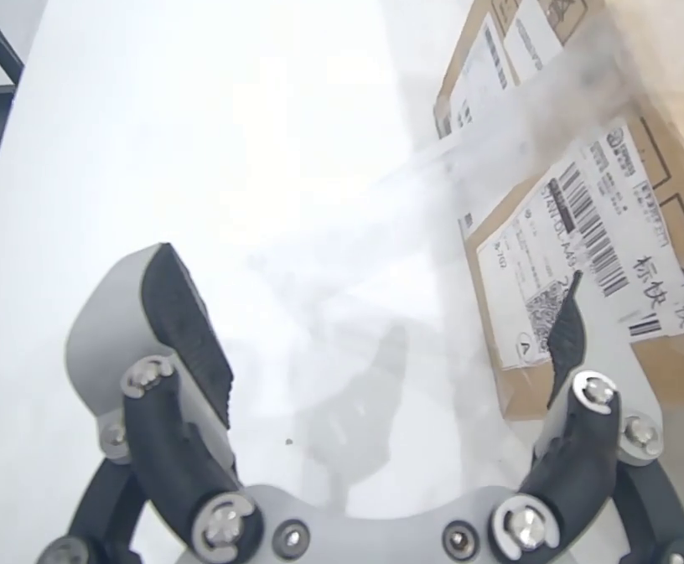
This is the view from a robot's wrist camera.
How far back from the lens is the spot at (364,364)? A rough figure will do. Answer in a sentence.
=> The camera is separated from the spot at (364,364) by 23 cm.
The spot at (594,409) and the spot at (366,488): which one is nearer to the camera? Answer in a sentence.
=> Depth-wise, of the spot at (594,409) and the spot at (366,488), the nearer is the spot at (594,409).
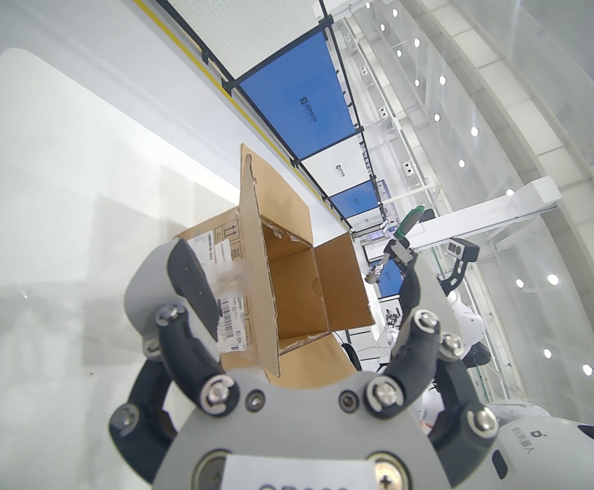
How far back from the lens is the spot at (255,80)? A rough figure will do. Answer in a sentence.
=> The camera is separated from the spot at (255,80) by 219 cm.
The spot at (330,164) and the spot at (407,111): which one is nearer to the camera? Answer in a sentence.
=> Depth-wise, of the spot at (330,164) and the spot at (407,111), the nearer is the spot at (330,164).
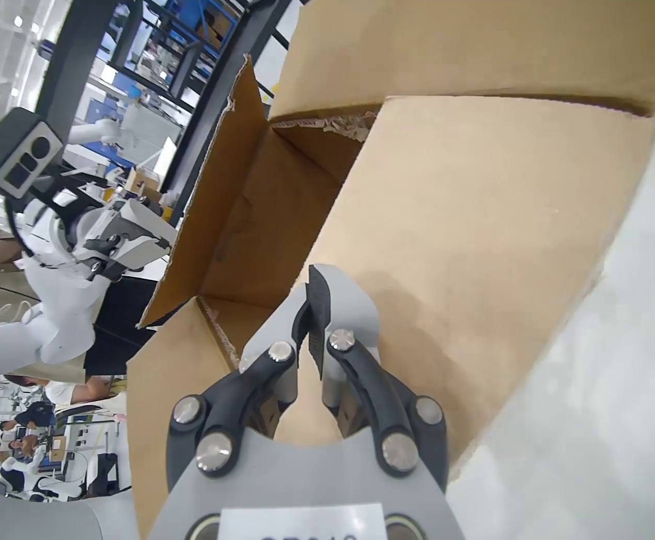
How far back from the lens is the white label at (303,522)? A rough figure will do. Answer in a sentence.
=> The camera is separated from the white label at (303,522) by 5 cm.
The spot at (521,249) and the spot at (417,56): which one is nearer to the camera? Answer in a sentence.
=> Depth-wise, of the spot at (521,249) and the spot at (417,56), the nearer is the spot at (521,249).
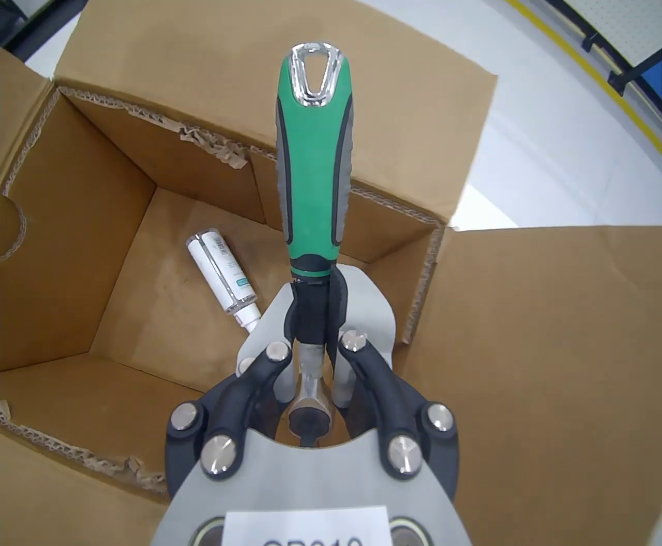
How far back from the lens is the green-handled ratchet wrench at (314,170)? A rough figure will do. Answer in a sentence.
=> The camera is separated from the green-handled ratchet wrench at (314,170) by 9 cm.
The open cardboard box at (92,216) and the spot at (102,439): which one is nearer to the camera? Answer in a sentence.
=> Depth-wise, of the open cardboard box at (92,216) and the spot at (102,439), the nearer is the spot at (102,439).
